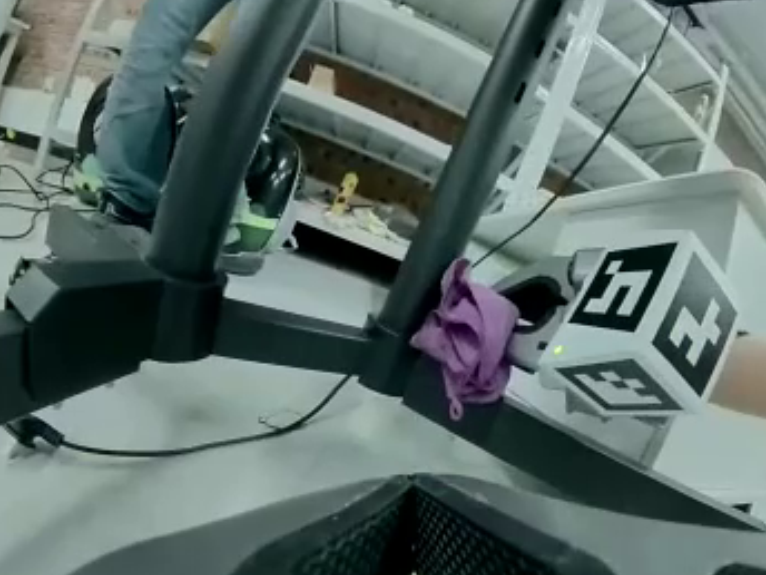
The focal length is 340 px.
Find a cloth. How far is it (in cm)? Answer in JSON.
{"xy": [466, 333], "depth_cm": 24.7}
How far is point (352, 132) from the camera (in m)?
1.49
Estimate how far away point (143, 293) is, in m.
0.17
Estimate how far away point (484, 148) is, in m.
0.27
